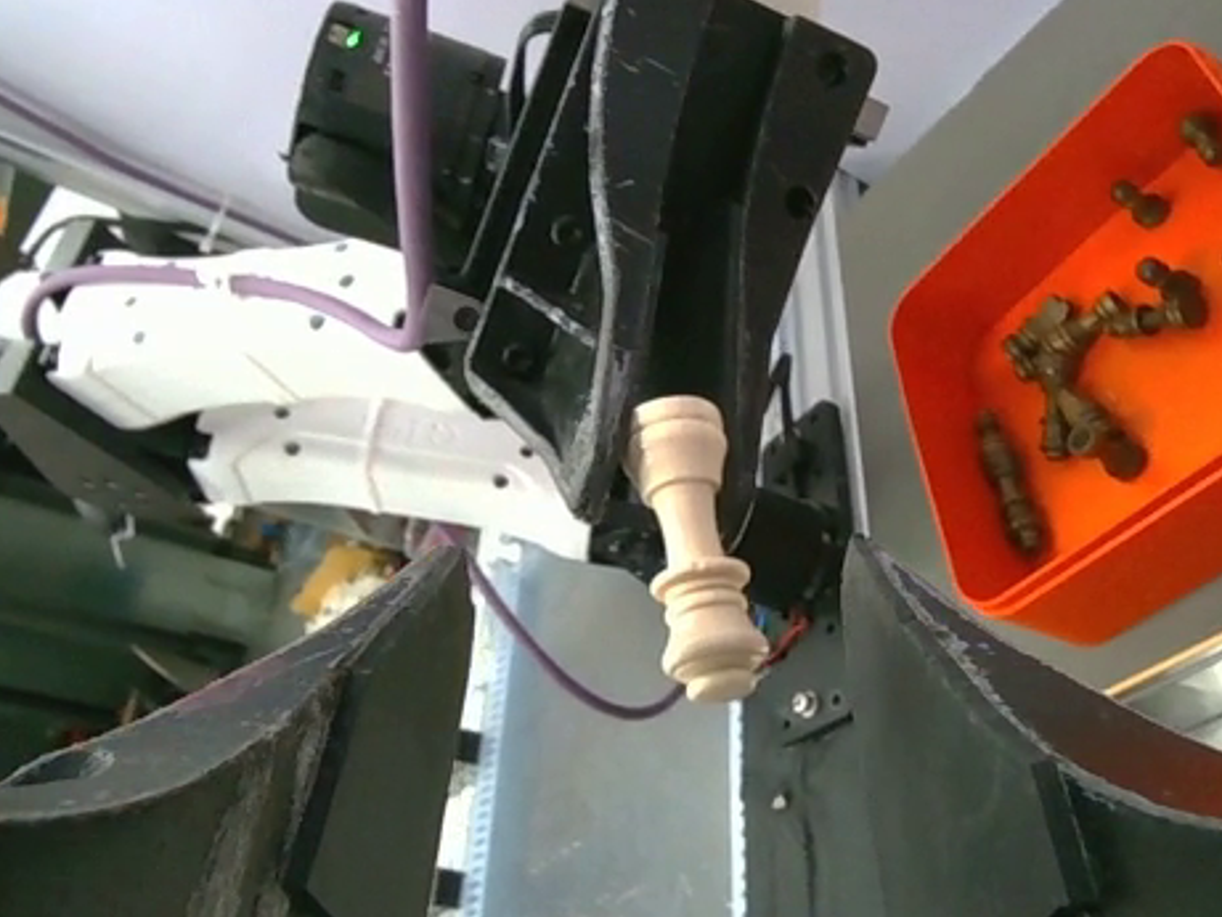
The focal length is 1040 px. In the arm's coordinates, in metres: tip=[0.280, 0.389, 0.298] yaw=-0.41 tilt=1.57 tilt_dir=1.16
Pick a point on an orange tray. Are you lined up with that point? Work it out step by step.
Orange tray: at (1212, 504)
Where the gripper would land if it went straight down: (729, 589)
Error right in the picture ≈ -0.024 m, ignoring height (the point only appears right of the landing spot because of the viewpoint)
Error up in the picture ≈ 0.123 m
Picture right, in the arm's axes = (cos(yaw), sin(yaw)) = (cos(-0.41), sin(-0.41)) = (0.917, -0.399)
Picture up, in the arm's axes = (-sin(yaw), cos(yaw)) = (0.399, 0.917)
Move = error right × picture right + error up × picture up = -0.024 × (0.917, -0.399) + 0.123 × (0.399, 0.917) = (0.027, 0.122) m
Goal = tip + move = (0.280, 0.389) + (0.027, 0.122) = (0.307, 0.511) m
Length of the move = √(0.027² + 0.122²) = 0.125 m
Lined up (within 0.02 m)? 0.125 ≥ 0.02, so no
